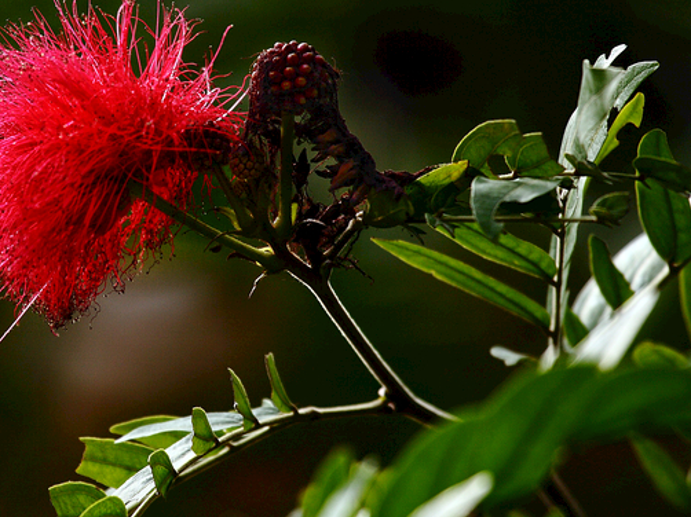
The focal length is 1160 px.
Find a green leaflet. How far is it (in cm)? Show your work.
Location: (468, 281)
Edges: (373, 239), (548, 321)
Size in pixels = √((548 − 373)² + (321 − 239)²) = 193 px
Physical size ≈ 3.2 cm
Distance = focal length × physical size / size in pixels = 1160 × 3.2 / 193 = 19.2 cm
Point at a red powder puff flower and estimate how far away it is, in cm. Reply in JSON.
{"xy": [77, 154], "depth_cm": 19.1}
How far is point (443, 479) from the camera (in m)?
0.109
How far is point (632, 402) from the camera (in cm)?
10.6
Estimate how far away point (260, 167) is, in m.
0.176
